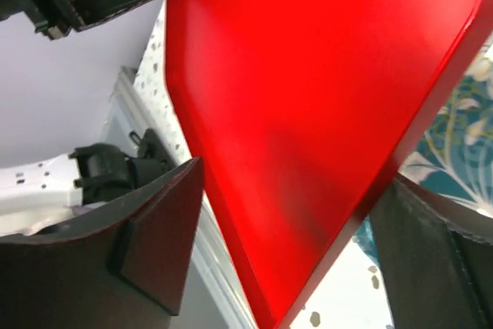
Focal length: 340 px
[INFO] the red lid distance (gripper tips): 6.1 cm
